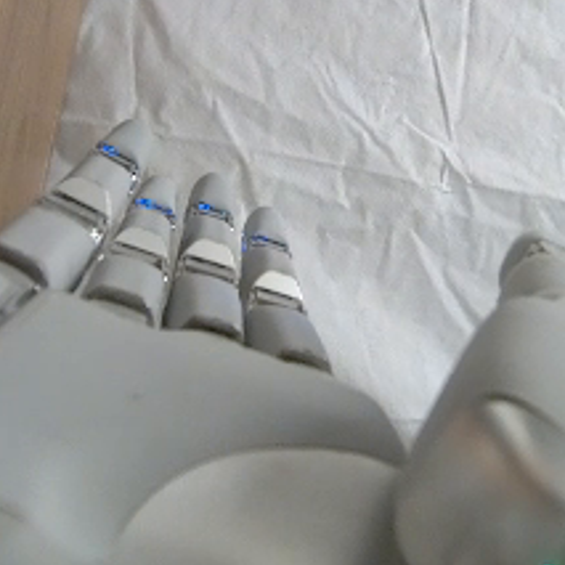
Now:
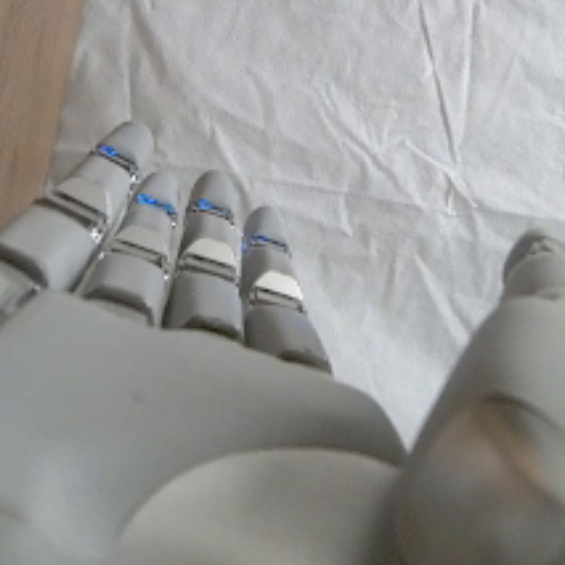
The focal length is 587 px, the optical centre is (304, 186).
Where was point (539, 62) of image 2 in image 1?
[534, 43]
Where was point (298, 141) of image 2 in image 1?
[298, 116]
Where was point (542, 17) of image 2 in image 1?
out of view
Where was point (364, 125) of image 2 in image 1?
[362, 102]
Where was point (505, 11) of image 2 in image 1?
out of view
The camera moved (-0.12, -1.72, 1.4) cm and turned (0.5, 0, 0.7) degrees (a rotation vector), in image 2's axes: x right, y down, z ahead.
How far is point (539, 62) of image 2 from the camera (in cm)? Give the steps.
Match in image 1: (534, 43)
Lens distortion: small, but non-square pixels can throw off triangulation
Depth by eye: about 55.3 cm
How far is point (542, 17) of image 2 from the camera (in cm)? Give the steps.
Match in image 1: out of view, so can't triangulate
Depth by eye: about 55.4 cm
